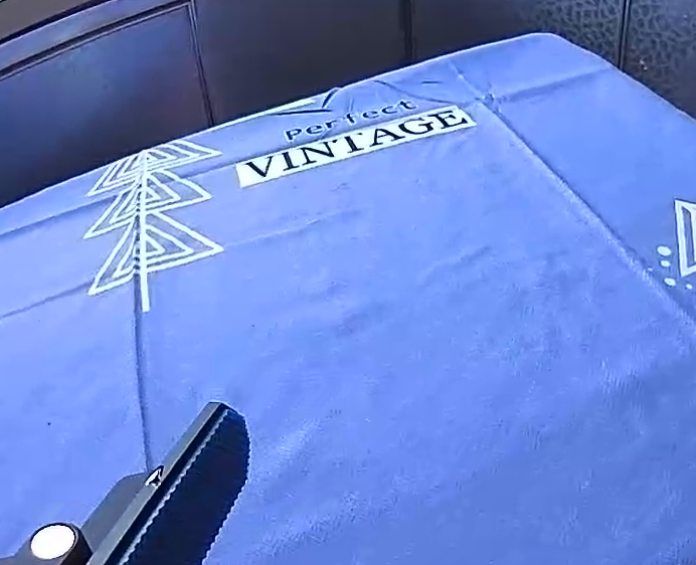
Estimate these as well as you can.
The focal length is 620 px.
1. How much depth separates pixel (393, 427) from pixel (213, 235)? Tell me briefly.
From the camera, pixel (213, 235) is more distant than pixel (393, 427) by 11.4 cm.
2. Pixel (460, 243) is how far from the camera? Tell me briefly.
The distance between the lens and pixel (460, 243) is 33.1 cm.
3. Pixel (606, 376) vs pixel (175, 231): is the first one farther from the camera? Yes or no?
no
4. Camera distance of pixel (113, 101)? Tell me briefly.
From where the picture was taken, pixel (113, 101) is about 68.7 cm away.
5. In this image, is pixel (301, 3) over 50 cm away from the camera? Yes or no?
yes
